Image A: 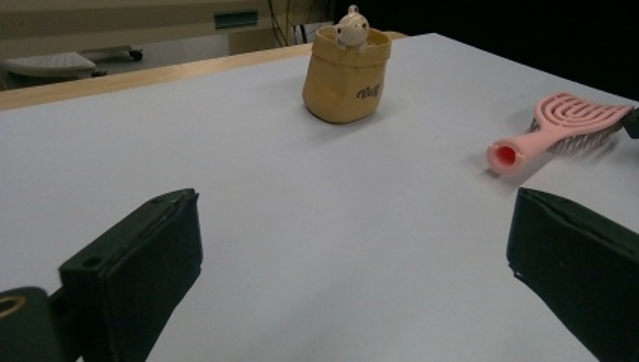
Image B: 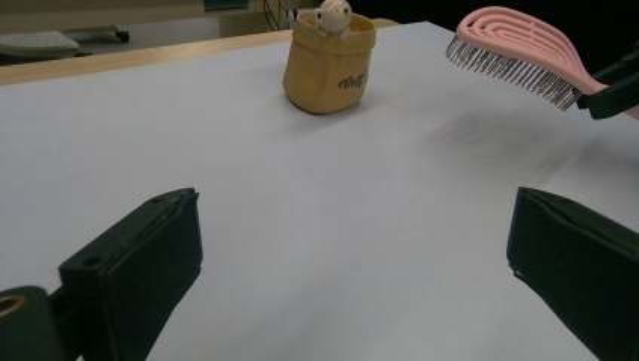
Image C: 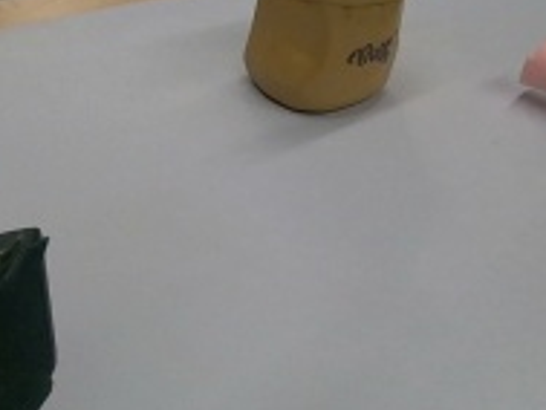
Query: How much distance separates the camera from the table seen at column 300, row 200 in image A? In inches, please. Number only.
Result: 9.5
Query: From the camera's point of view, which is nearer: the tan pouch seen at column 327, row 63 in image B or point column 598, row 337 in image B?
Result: point column 598, row 337 in image B
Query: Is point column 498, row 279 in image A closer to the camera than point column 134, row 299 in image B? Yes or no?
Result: no
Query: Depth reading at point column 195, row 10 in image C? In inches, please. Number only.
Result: 17.1
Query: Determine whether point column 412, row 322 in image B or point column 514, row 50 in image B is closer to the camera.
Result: point column 412, row 322 in image B
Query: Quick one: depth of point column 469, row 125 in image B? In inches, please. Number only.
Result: 13.6
